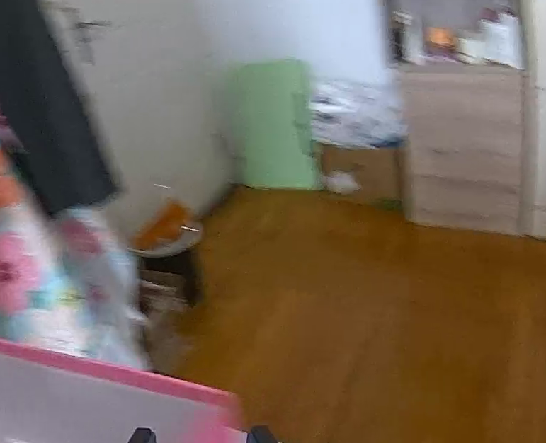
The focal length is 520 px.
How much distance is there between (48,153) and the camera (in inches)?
34.51

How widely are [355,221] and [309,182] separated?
402 mm

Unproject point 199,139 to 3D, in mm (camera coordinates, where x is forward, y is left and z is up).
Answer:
(2289, 314, 367)

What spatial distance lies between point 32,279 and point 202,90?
1466mm

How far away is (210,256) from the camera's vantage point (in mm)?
2029

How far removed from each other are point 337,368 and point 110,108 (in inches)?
45.22

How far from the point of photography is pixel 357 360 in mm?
1393

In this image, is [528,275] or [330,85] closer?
[528,275]

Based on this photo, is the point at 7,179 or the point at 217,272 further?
the point at 217,272

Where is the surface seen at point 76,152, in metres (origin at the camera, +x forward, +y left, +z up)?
(0.850, 0.327, 0.126)

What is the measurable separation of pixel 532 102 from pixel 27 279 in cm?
159.3

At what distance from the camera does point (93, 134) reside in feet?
2.85

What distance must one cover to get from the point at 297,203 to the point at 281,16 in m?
0.82

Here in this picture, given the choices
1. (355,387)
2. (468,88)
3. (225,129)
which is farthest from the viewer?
(225,129)

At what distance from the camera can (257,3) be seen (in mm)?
2118

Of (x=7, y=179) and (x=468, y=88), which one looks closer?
(x=7, y=179)

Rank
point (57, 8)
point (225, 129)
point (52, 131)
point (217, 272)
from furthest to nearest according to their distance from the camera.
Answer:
point (225, 129)
point (217, 272)
point (57, 8)
point (52, 131)

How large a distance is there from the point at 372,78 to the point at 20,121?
1.54 metres

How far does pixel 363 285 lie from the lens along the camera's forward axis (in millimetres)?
1709

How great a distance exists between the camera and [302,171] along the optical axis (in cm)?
242.3

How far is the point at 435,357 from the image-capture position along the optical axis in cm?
135.9

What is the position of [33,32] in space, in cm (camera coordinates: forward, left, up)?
(77.7, 38.0, 33.4)

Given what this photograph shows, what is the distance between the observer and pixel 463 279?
1.66 meters
